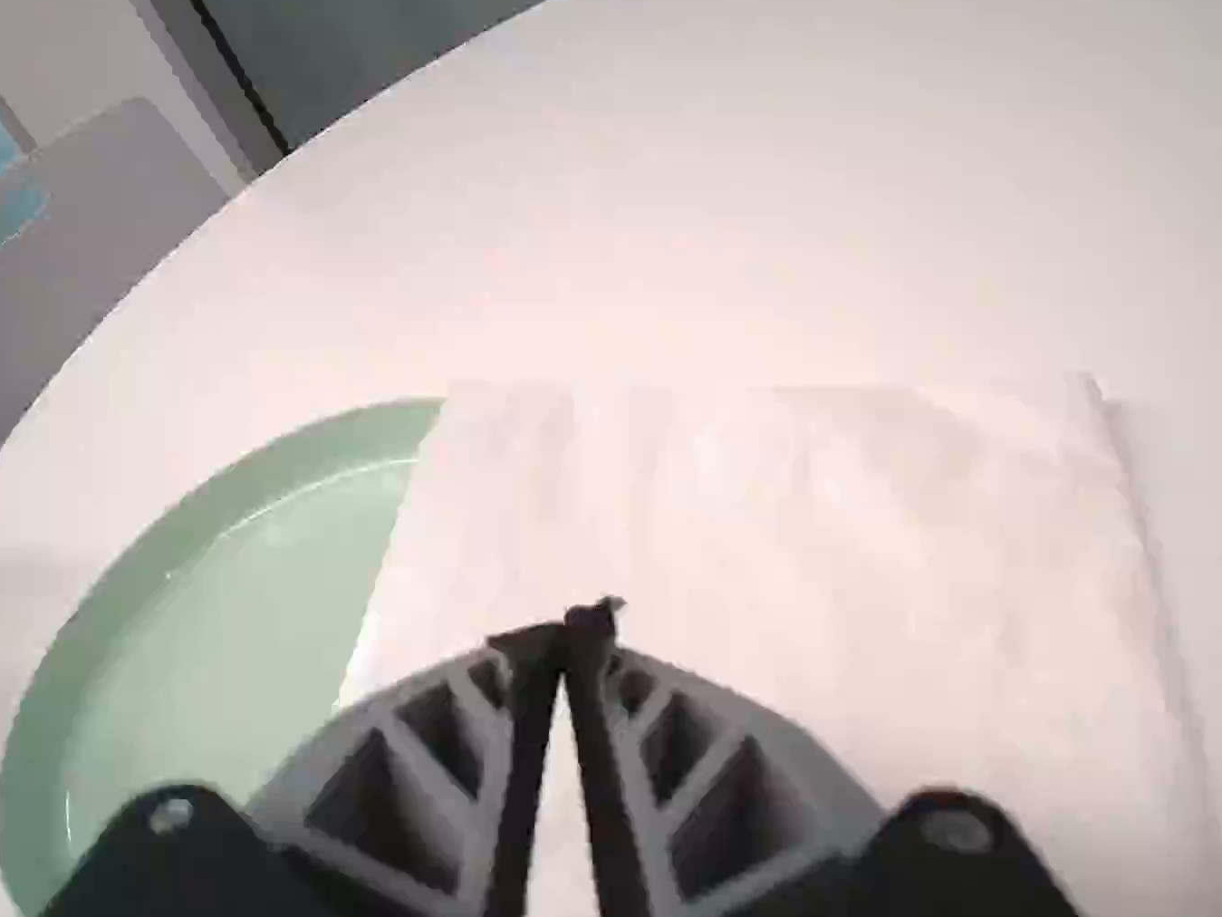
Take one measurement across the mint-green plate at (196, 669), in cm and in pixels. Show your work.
Actual size ≈ 18.1 cm
Edges: (0, 865), (428, 429)
Size in the image = √((428 - 0)² + (865 - 429)²) = 611 px
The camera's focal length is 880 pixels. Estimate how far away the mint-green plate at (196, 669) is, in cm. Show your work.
Depth = focal length × actual size / size in the image = 880 × 18.1 / 611 = 26.1 cm
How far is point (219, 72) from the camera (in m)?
1.275
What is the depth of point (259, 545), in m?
0.303
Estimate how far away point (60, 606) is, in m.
0.341
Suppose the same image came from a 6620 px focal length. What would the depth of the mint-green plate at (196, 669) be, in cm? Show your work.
Depth = focal length × actual size / size in the image = 6620 × 18.1 / 611 = 196.1 cm
